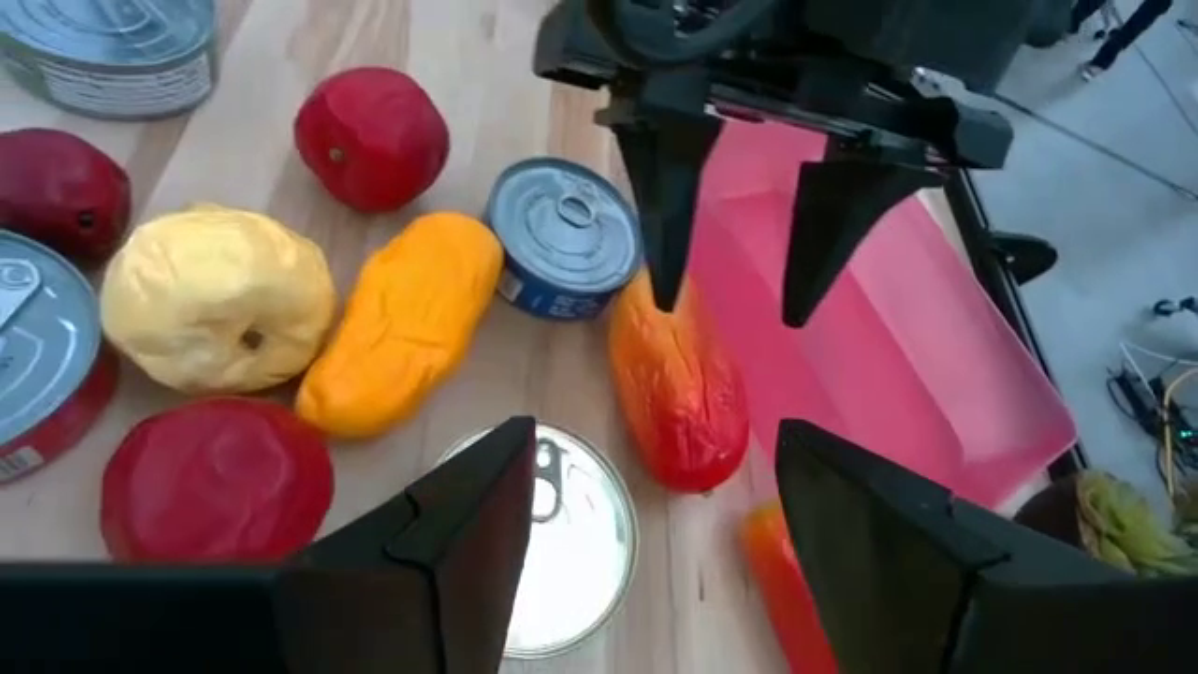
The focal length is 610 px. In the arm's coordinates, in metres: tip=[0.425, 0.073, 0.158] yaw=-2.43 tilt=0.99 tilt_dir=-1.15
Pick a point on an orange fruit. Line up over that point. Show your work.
Orange fruit: at (399, 322)
Going straight down, the gripper lands at: (453, 597)
Error right in the picture ≈ -0.043 m
Error up in the picture ≈ 0.089 m
Picture right, in the arm's axes = (cos(yaw), sin(yaw)) = (cos(-2.43), sin(-2.43)) = (-0.757, -0.653)
Picture up, in the arm's axes = (-sin(yaw), cos(yaw)) = (0.653, -0.757)
Move = error right × picture right + error up × picture up = -0.043 × (-0.757, -0.653) + 0.089 × (0.653, -0.757) = (0.091, -0.039) m
Goal = tip + move = (0.425, 0.073) + (0.091, -0.039) = (0.516, 0.034) m
Length of the move = √(0.091² + (-0.039)²) = 0.099 m
Lined up to begin with (within 0.02 m)? 0.099 ≥ 0.02, so no
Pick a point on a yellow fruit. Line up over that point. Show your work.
Yellow fruit: at (214, 296)
Going straight down, the gripper lands at: (453, 597)
Error right in the picture ≈ -0.102 m
Error up in the picture ≈ 0.073 m
Picture right, in the arm's axes = (cos(yaw), sin(yaw)) = (cos(-2.43), sin(-2.43)) = (-0.757, -0.653)
Picture up, in the arm's axes = (-sin(yaw), cos(yaw)) = (0.653, -0.757)
Move = error right × picture right + error up × picture up = -0.102 × (-0.757, -0.653) + 0.073 × (0.653, -0.757) = (0.125, 0.011) m
Goal = tip + move = (0.425, 0.073) + (0.125, 0.011) = (0.550, 0.084) m
Length of the move = √(0.125² + 0.011²) = 0.125 m
Lined up to begin with (within 0.02 m)? 0.125 ≥ 0.02, so no
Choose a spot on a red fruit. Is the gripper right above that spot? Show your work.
Red fruit: at (371, 137)
Going straight down, the gripper lands at: (453, 597)
Error right in the picture ≈ -0.072 m
Error up in the picture ≈ 0.173 m
Picture right, in the arm's axes = (cos(yaw), sin(yaw)) = (cos(-2.43), sin(-2.43)) = (-0.757, -0.653)
Picture up, in the arm's axes = (-sin(yaw), cos(yaw)) = (0.653, -0.757)
Move = error right × picture right + error up × picture up = -0.072 × (-0.757, -0.653) + 0.173 × (0.653, -0.757) = (0.167, -0.084) m
Goal = tip + move = (0.425, 0.073) + (0.167, -0.084) = (0.592, -0.011) m
Length of the move = √(0.167² + (-0.084)²) = 0.187 m
Lined up (within 0.02 m)? 0.187 ≥ 0.02, so no
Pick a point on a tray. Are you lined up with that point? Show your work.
Tray: at (880, 321)
Going straight down, the gripper lands at: (453, 597)
Error right in the picture ≈ 0.283 m
Error up in the picture ≈ 0.207 m
Picture right, in the arm's axes = (cos(yaw), sin(yaw)) = (cos(-2.43), sin(-2.43)) = (-0.757, -0.653)
Picture up, in the arm's axes = (-sin(yaw), cos(yaw)) = (0.653, -0.757)
Move = error right × picture right + error up × picture up = 0.283 × (-0.757, -0.653) + 0.207 × (0.653, -0.757) = (-0.079, -0.341) m
Goal = tip + move = (0.425, 0.073) + (-0.079, -0.341) = (0.346, -0.268) m
Length of the move = √((-0.079)² + (-0.341)²) = 0.350 m
Lined up (within 0.02 m)? 0.350 ≥ 0.02, so no
